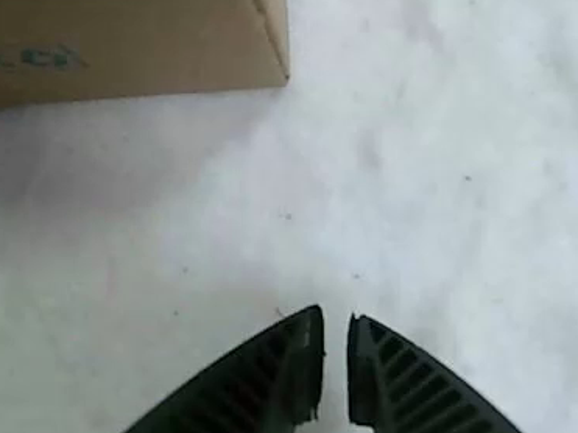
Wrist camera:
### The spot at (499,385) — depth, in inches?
5.8 inches

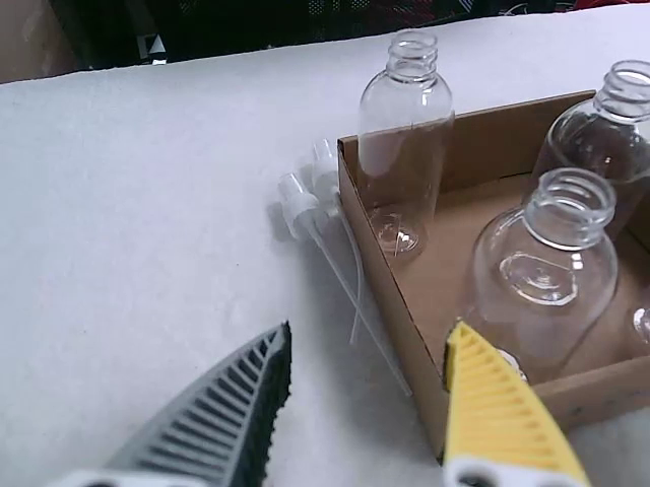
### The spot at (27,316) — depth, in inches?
9.1 inches

